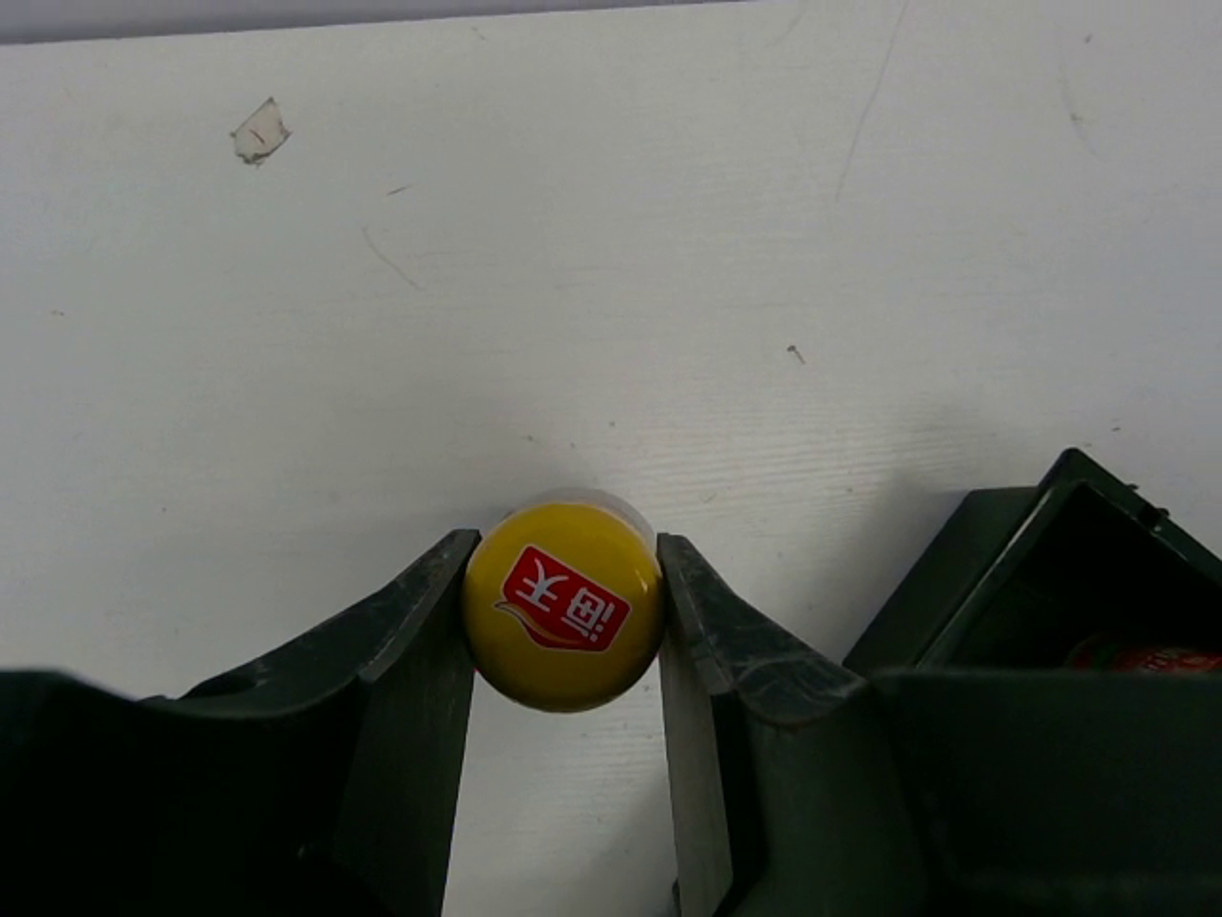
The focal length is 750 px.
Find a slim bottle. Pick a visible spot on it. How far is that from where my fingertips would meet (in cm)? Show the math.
Where the fingertips would meet: at (569, 550), depth ≈ 14.9 cm
Slim bottle: at (564, 598), depth ≈ 11.7 cm
Forward = object depth - fingertip depth = 11.7 - 14.9 = -3.2 cm
Right of the fingertips ≈ 0.0 cm
Down from the fingertips ≈ 0.4 cm
Straight-line distance = sqrt(forward^2 + right^2 + down^2) = sqrt((-3.2)^2 + 0.0^2 + 0.4^2) = 3.2 cm
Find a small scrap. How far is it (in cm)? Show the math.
Position in the image: (258, 130)
Opposite edges: (237, 156), (279, 117)
Apparent size = sqrt((279 - 237)^2 + (156 - 117)^2) = 57 px
Physical size ≈ 2.7 cm
Distance from the camera = focal length * physical size / apparent size = 750 * 2.7 / 57 = 35.5 cm
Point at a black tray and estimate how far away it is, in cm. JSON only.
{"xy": [991, 574], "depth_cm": 25.8}
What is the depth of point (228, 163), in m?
0.345
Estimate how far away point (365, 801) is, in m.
0.072
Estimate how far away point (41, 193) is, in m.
0.344
